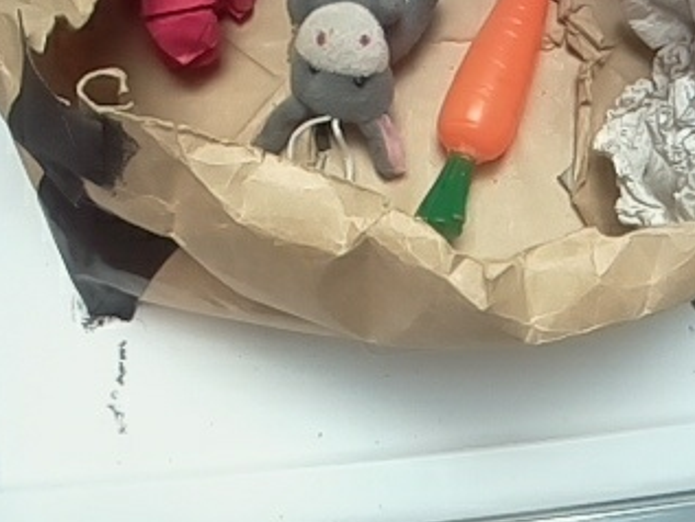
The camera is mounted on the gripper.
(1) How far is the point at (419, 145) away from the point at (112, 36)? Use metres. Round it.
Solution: 0.12
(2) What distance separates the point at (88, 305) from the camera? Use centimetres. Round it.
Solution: 26
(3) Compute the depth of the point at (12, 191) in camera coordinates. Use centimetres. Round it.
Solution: 28
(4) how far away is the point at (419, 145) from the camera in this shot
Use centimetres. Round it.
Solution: 27
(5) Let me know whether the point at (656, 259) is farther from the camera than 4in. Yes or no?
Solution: yes
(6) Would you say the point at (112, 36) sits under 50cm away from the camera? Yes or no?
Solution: yes
